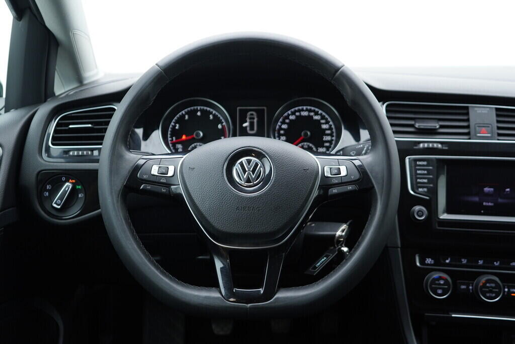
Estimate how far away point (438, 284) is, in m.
0.776
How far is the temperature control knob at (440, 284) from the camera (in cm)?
78.5
